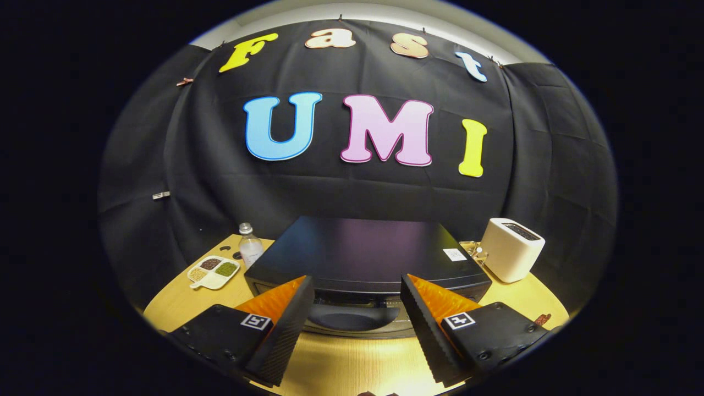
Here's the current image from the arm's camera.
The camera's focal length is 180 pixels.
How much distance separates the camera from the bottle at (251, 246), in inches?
~12.5 in.
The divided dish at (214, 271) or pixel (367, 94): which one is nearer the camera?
The divided dish at (214, 271).
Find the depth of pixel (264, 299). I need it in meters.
~0.091 m.
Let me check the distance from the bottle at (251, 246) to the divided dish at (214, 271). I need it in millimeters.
~216 mm.
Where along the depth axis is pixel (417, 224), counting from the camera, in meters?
~0.370 m.
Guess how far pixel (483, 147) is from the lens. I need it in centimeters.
~68.4 cm.
